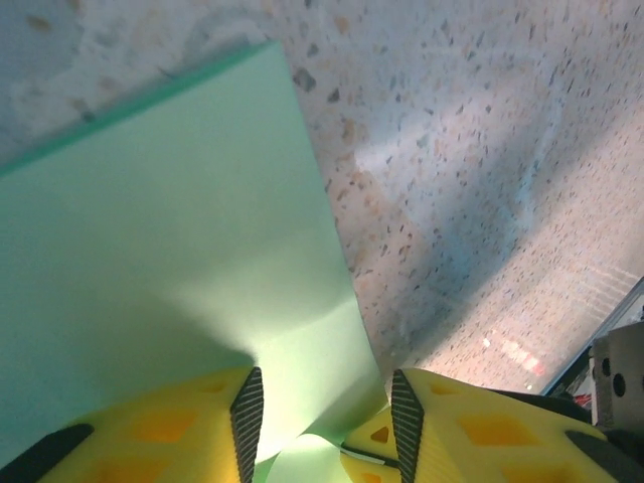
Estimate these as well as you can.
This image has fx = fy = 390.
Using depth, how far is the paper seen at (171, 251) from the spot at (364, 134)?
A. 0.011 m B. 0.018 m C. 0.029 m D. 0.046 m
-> D
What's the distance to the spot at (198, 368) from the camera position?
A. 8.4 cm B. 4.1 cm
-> A
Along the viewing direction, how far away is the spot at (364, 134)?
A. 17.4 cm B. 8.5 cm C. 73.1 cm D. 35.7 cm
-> B
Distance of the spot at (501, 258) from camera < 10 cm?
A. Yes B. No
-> B
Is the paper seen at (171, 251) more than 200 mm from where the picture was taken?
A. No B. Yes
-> A
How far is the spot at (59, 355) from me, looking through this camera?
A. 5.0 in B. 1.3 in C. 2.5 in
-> C
